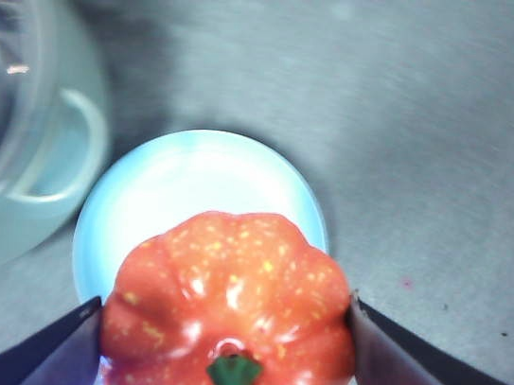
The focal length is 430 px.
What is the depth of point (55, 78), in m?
0.247
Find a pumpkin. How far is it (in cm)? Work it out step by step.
Location: (228, 322)
Edges: (102, 332), (349, 332)
Apparent span = 349 - 102 = 247 px
True span ≈ 7.0 cm
Depth = focal length × true span / apparent span = 430 × 7.0 / 247 = 12.2 cm
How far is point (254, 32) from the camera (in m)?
0.375
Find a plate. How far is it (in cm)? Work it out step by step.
Location: (200, 203)
Edges: (76, 228), (305, 181)
Apparent span = √((305 - 76)² + (228 - 181)²) = 234 px
True span ≈ 18.8 cm
Depth = focal length × true span / apparent span = 430 × 18.8 / 234 = 34.5 cm
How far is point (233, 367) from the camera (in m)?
0.100
